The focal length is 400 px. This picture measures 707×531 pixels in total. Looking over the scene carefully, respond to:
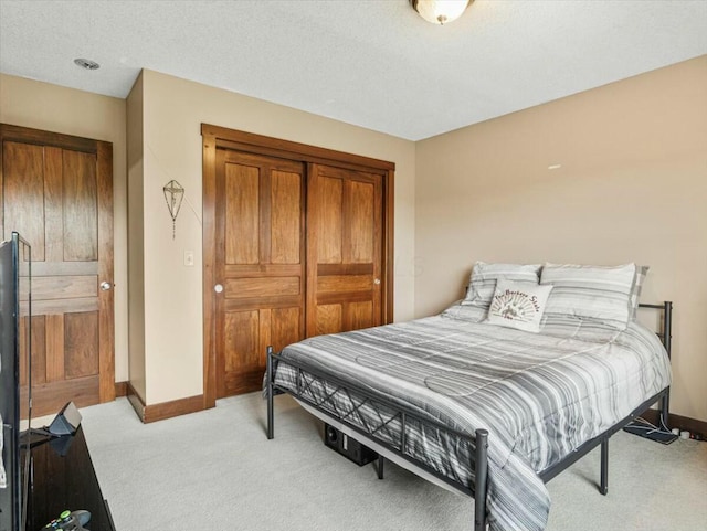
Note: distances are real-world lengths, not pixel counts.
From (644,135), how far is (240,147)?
3026 millimetres

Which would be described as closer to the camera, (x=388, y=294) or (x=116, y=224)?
(x=116, y=224)

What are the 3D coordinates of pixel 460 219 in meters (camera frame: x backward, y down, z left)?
(-4.03, -0.47, -1.09)

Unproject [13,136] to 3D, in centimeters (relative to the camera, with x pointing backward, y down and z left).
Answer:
(-275, -90, 237)

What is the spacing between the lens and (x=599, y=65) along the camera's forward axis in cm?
267

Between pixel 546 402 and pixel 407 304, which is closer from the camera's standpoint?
pixel 546 402

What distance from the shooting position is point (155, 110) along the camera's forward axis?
281 cm

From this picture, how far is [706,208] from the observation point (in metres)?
2.54

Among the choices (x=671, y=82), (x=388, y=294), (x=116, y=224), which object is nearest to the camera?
(x=671, y=82)

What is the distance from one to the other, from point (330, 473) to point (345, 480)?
108mm

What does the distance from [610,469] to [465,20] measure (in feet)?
8.62

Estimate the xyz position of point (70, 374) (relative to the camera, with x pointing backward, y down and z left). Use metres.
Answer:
(-3.03, 0.84, 2.17)

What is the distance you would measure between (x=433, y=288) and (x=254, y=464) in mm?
2668

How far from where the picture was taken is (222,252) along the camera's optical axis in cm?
324

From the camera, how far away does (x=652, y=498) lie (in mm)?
1930

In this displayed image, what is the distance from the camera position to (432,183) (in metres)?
4.32

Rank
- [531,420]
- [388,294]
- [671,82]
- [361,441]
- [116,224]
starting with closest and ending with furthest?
[531,420] → [361,441] → [671,82] → [116,224] → [388,294]

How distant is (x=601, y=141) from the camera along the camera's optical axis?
9.85ft

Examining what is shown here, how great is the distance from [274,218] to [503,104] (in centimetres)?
221

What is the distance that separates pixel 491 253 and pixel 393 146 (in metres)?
1.59

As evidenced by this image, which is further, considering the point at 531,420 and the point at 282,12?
the point at 282,12

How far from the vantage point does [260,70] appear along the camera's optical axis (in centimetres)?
278

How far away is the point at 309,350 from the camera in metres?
2.33
